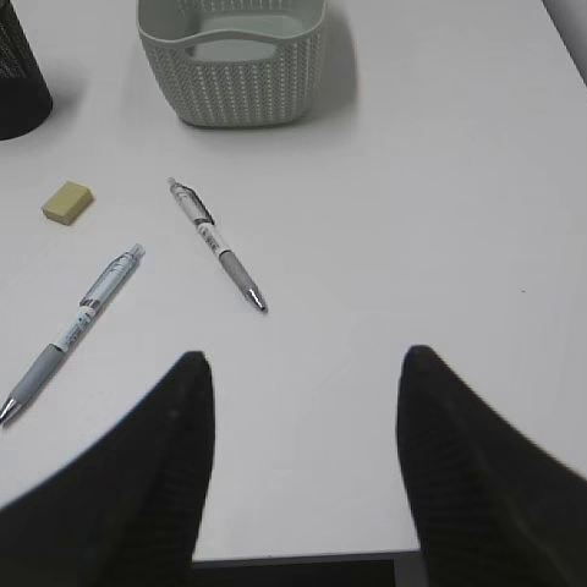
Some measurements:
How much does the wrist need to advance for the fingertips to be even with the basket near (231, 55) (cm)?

40.2 cm

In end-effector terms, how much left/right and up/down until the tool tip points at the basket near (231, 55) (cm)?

5.2 cm left; 3.2 cm up

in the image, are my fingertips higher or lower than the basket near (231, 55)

lower

